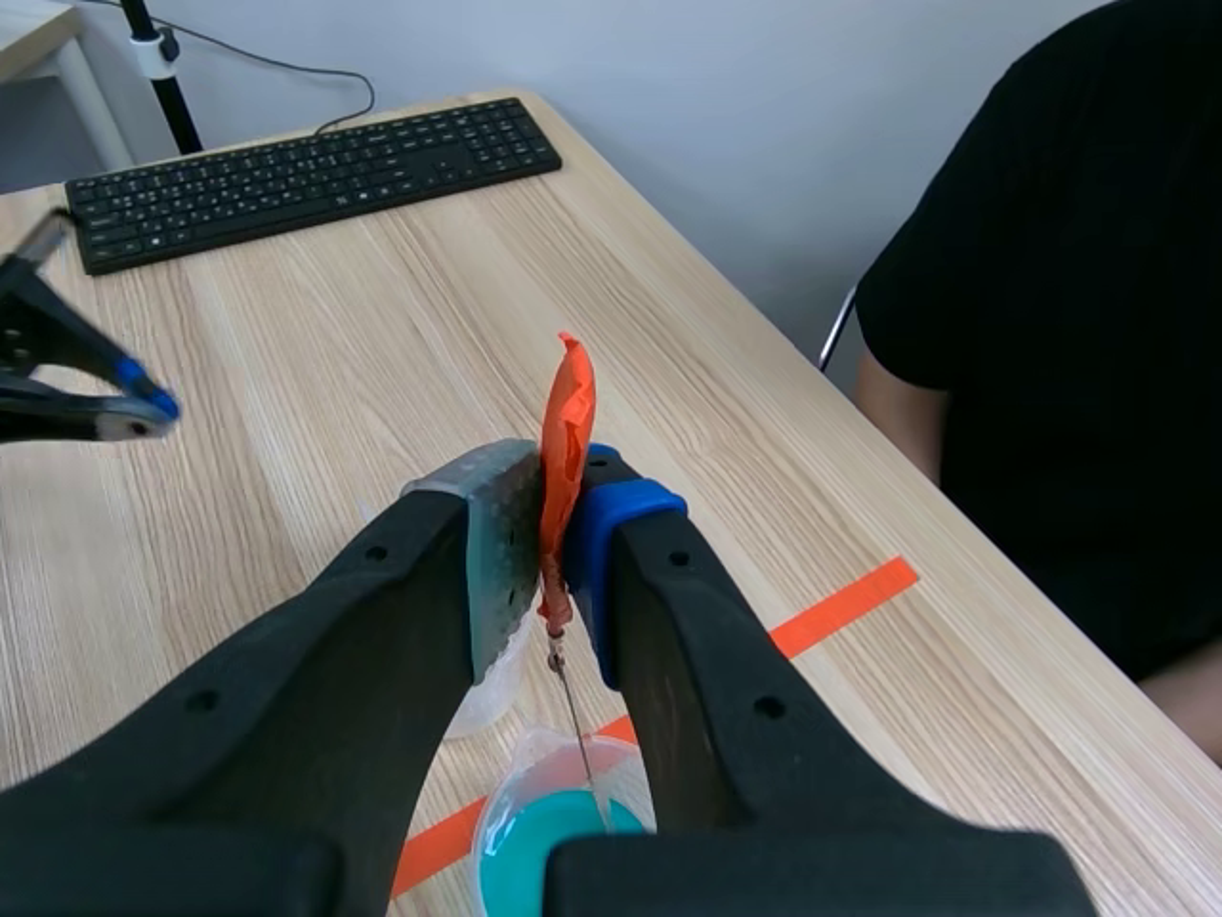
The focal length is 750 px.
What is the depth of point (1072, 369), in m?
0.496
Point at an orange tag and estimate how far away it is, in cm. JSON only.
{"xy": [569, 402], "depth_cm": 11.0}
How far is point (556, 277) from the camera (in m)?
0.636
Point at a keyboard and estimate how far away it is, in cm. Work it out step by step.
Position in the image: (176, 209)
Edge pixels: (80, 229), (534, 126)
Size in the image = sqrt((534 - 80)^2 + (229 - 126)^2) = 466 px
Real size: about 41.0 cm
Distance = focal length * real size / size in the image = 750 * 41.0 / 466 = 66.0 cm
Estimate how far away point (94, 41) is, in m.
0.875
